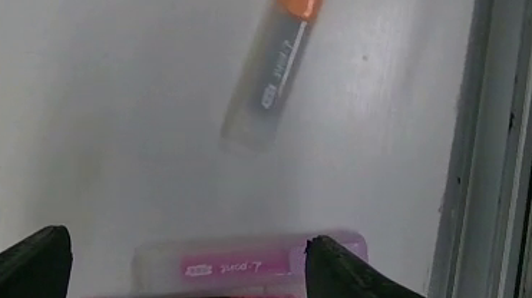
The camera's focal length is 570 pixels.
(1) What's the camera's distance to the orange-capped highlighter?
Solution: 30.5 cm
(2) how much to nudge the hand left or right for the orange-capped highlighter
Solution: right by 3.7 cm
